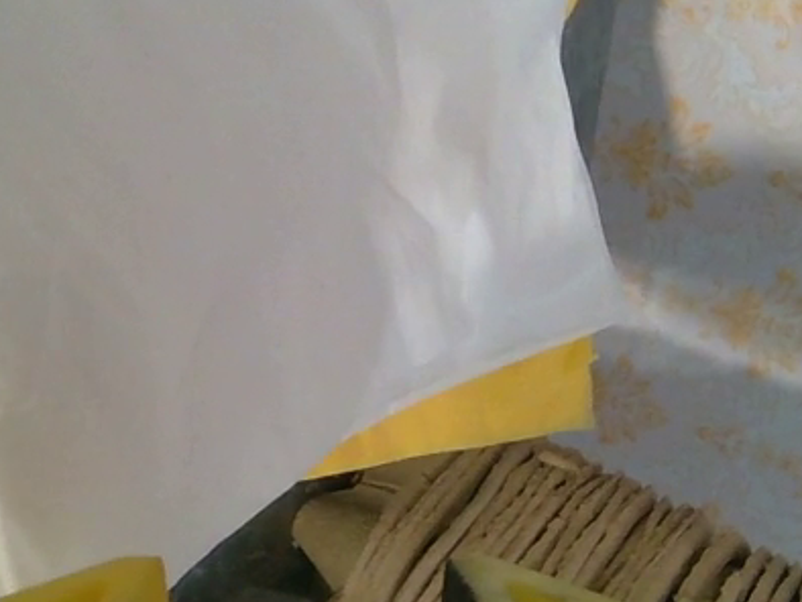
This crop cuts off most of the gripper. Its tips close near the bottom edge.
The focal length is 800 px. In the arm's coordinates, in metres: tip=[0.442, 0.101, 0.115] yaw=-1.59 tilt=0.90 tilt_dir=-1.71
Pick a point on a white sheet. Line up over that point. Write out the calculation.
White sheet: pixel (188, 141)
Going straight down, the gripper lands at: (134, 485)
Error right in the image ≈ 0.030 m
Error up in the image ≈ 0.038 m
Image right, in the arm's axes = (cos(yaw), sin(yaw)) = (cos(-1.59), sin(-1.59)) = (-0.019, -1.000)
Image up, in the arm's axes = (-sin(yaw), cos(yaw)) = (1.000, -0.019)
Move = error right · image right + error up · image up = 0.030 · (-0.019, -1.000) + 0.038 · (1.000, -0.019) = (0.037, -0.031) m
New position = tip + move = (0.442, 0.101) + (0.037, -0.031) = (0.479, 0.070) m
Length of the move = √(0.037² + (-0.031)²) = 0.048 m
Lined up before moving (within 0.02 m)? 0.048 ≥ 0.02, so no
